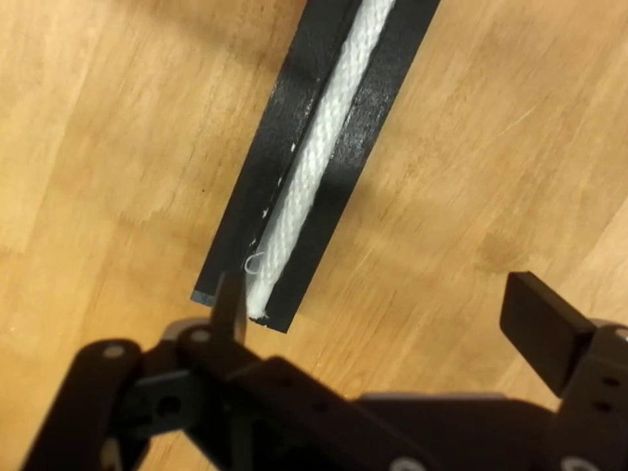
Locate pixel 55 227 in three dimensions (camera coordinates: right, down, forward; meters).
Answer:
(-0.194, -0.006, 0.349)

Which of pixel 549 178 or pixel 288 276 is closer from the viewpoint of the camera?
pixel 288 276

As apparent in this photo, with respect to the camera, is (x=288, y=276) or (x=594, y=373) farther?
(x=288, y=276)

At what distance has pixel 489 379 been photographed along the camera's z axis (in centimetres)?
40.1

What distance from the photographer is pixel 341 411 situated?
83 millimetres

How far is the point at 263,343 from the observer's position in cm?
38.2

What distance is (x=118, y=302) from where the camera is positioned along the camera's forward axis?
36.8 centimetres

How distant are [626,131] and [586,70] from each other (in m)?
0.054

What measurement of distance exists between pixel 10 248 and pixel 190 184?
0.147 meters

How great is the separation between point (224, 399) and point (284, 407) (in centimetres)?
1.9

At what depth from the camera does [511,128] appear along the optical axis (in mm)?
346

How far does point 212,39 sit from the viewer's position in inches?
12.59

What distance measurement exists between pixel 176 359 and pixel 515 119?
0.311 metres

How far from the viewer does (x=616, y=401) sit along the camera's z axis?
0.292ft

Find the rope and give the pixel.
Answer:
(318, 150)

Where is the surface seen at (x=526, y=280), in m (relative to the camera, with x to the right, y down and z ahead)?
(0.066, 0.014, 0.152)

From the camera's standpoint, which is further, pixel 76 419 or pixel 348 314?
pixel 348 314

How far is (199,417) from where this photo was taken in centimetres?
11.5
